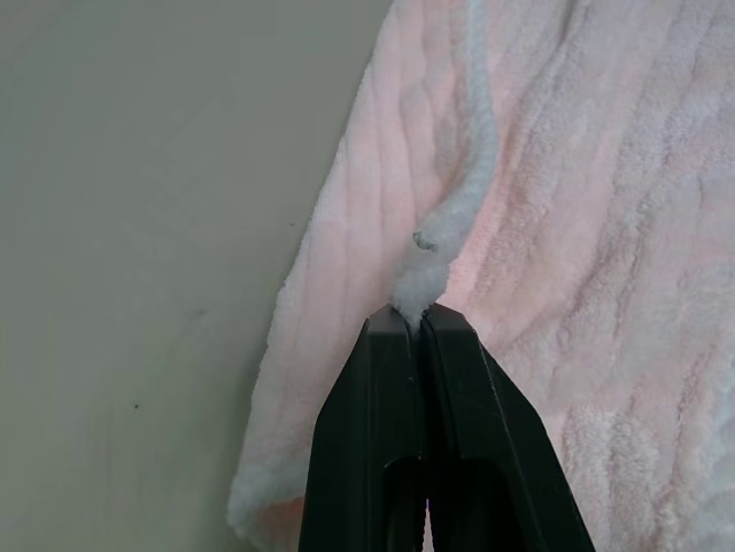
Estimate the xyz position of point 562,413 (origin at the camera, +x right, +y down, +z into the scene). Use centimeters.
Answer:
(4.5, 3.2, 10.5)

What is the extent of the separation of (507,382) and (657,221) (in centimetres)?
8.6

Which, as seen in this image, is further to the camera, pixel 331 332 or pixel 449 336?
pixel 331 332

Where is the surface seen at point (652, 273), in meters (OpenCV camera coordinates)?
(0.073, -0.001, 0.115)

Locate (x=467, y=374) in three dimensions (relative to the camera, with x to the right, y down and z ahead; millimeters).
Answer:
(15, 14, 68)

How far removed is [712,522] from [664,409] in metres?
0.023

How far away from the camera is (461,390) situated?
6.5cm

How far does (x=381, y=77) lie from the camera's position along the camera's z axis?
0.191 metres

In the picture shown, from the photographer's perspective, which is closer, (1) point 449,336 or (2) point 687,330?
(1) point 449,336

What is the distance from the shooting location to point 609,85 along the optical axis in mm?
157

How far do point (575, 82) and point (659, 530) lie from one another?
0.139 meters

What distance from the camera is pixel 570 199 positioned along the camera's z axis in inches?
5.20

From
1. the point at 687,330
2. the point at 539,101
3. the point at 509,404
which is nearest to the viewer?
the point at 509,404

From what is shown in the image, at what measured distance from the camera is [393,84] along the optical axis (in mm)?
185

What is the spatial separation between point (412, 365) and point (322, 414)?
0.016m

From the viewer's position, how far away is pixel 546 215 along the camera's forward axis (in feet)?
0.428

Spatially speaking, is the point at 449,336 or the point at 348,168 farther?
the point at 348,168

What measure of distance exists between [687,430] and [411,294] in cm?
7.1

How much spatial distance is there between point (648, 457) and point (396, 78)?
0.159m

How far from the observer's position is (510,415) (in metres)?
0.064

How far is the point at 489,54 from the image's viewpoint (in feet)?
0.585

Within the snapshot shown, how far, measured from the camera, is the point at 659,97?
0.500 feet

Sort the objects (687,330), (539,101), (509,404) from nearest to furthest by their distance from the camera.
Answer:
1. (509,404)
2. (687,330)
3. (539,101)
